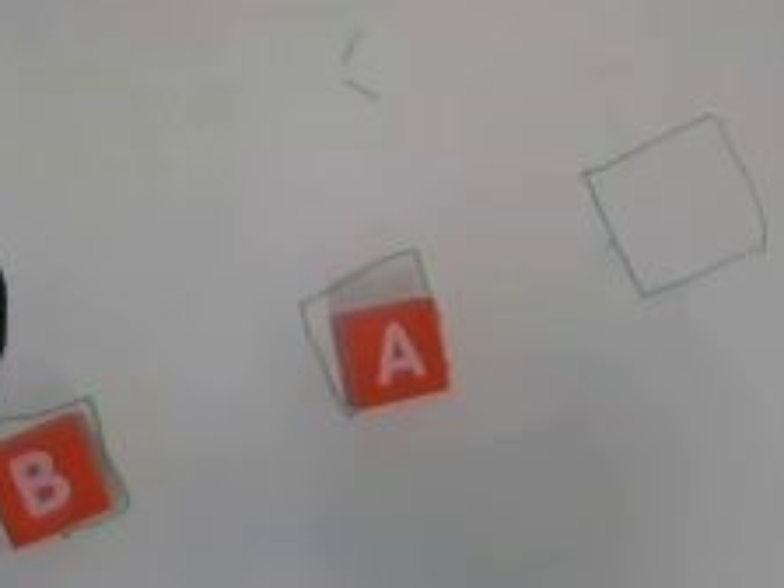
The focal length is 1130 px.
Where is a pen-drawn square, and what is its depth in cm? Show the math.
Location: (677, 194)
Edge pixels: (650, 146), (710, 272)
Apparent size = √((710 - 650)² + (272 - 146)²) = 140 px
Real size ≈ 4.9 cm
Distance = focal length × real size / apparent size = 1130 × 4.9 / 140 = 39.5 cm
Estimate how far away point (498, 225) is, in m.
0.371
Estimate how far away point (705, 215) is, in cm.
39.3
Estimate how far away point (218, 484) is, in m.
0.346
